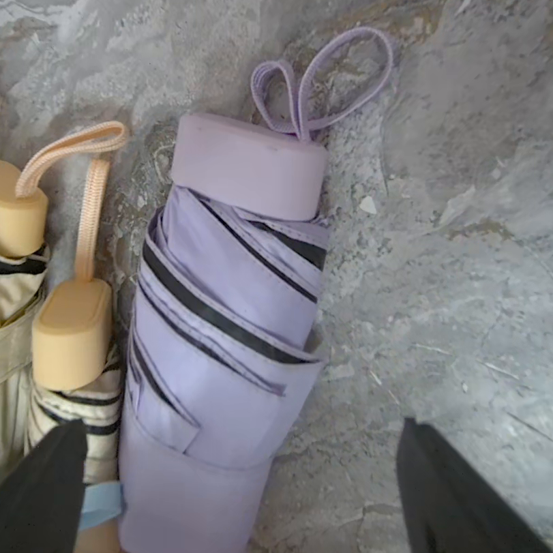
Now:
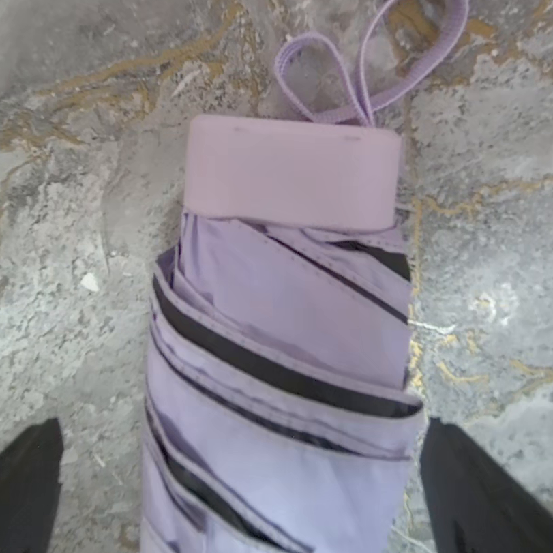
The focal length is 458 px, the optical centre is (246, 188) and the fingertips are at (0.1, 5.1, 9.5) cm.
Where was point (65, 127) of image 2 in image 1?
[346, 61]
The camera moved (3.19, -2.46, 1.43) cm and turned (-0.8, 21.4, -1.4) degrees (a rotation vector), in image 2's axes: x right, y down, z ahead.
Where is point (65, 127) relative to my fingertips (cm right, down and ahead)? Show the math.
Same point in image 1: (346, 61)
Lens distortion: small
With the camera's turn undone = (346, 61) rotated by (0.8, -21.4, 1.4) degrees = (176, 56)
Shift in x = 176 - 65 = 111 px
Pixels from centre = 176 - 246 = -70 px
Depth = (focal length · move right - pixels from centre · move ahead) / shift = (458 · 3.19 - (-70) · 1.43) / 111 = (1461.02 - (-100.1)) / 111 = 1561.12 / 111 = 14.1 cm
Right of the camera ≈ -5.6 cm
Down from the camera ≈ -1.7 cm
From the fingertips = (right, down, depth) - fingertips = (-5.6, -1.7, 14.1) - (0.1, 5.1, 9.5) = (-5.7, -6.8, 4.6) cm
Would closing now pinch that exact spot? no
